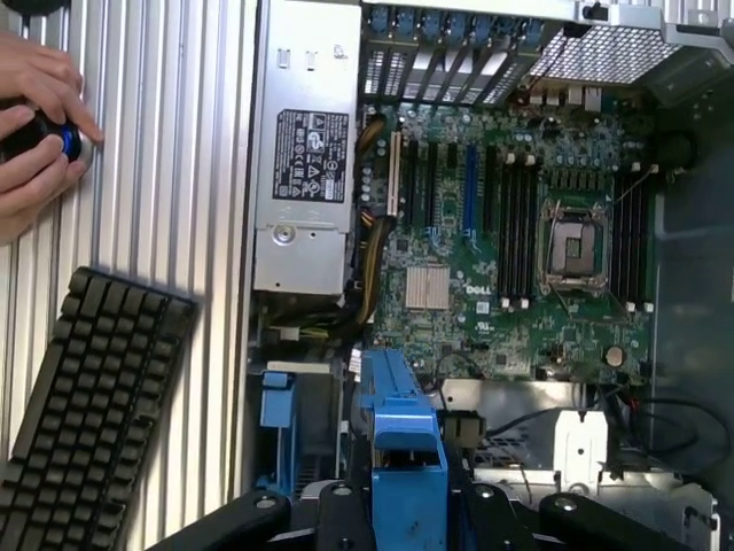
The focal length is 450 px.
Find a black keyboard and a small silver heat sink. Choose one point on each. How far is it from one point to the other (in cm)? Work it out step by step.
Black keyboard: pixel (92, 413), depth ~ 43.9 cm
Small silver heat sink: pixel (427, 287), depth ~ 46.5 cm
Gap in the image plane ~ 35.4 cm
Depth gap = 46.5 - 43.9 = 2.6 cm
Straight-line distance = sqrt(gap in the image plane**2 + depth gap**2) = sqrt(35.4**2 + 2.6**2) = 35.5 cm
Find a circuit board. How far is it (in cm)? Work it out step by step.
Position in the image: (516, 230)
Opposite edges: (502, 379), (511, 108)
Apparent span = sqrt((511 - 502)**2 + (379 - 108)**2) = 271 px
Actual span ~ 28.9 cm
Distance from the camera = focal length * actual span / apparent span = 450 * 28.9 / 271 = 48.0 cm
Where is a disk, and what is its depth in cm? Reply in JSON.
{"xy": [403, 459], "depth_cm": 11.1}
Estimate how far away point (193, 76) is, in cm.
48.0
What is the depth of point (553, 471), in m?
0.395
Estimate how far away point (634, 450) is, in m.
0.453
